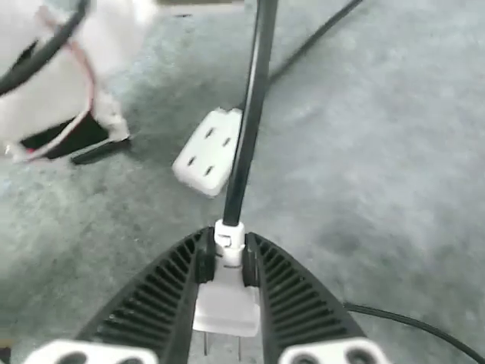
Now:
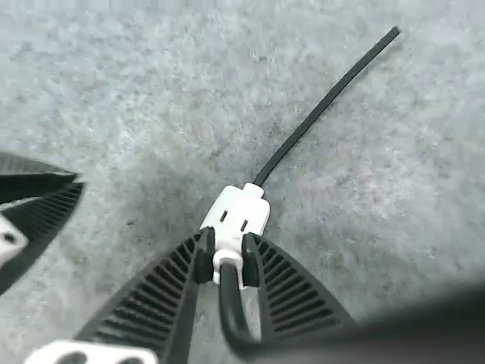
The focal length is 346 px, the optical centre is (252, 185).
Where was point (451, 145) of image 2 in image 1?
[406, 94]
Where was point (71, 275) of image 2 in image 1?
[69, 180]
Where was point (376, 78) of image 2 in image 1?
[350, 32]
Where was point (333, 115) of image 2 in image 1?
[310, 61]
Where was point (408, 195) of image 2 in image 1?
[366, 132]
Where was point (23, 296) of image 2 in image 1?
[22, 195]
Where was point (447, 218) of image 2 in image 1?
[395, 153]
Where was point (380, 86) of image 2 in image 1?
[353, 40]
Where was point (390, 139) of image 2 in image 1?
[357, 86]
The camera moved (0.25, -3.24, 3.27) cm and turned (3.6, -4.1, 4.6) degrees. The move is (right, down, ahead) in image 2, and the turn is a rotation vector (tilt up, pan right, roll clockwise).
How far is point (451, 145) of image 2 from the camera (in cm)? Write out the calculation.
Match in image 1: (406, 94)
Lens distortion: small
Without the rotation = (406, 94) rotated by (-3.6, 4.1, -4.6) degrees = (427, 101)
Disparity in y = 101 - 145 = -44 px
Pixels from centre = 101 - 185 = -84 px
Depth = (focal length * move down - pixels from centre * move ahead) / disparity = (346 * (-3.24) - (-84) * 3.27) / (-44) = (-1121.04 - (-274.68)) / (-44) = -846.36 / (-44) = 19.2 cm
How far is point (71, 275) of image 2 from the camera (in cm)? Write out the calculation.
Match in image 1: (69, 180)
Lens distortion: small
Without the rotation = (69, 180) rotated by (-3.6, 4.1, -4.6) degrees = (100, 215)
Disparity in y = 215 - 275 = -60 px
Pixels from centre = 215 - 185 = 30 px
Depth = (focal length * move down - pixels from centre * move ahead) / disparity = (346 * (-3.24) - 30 * 3.27) / (-60) = (-1121.04 - 98.1) / (-60) = -1219.14 / (-60) = 20.3 cm
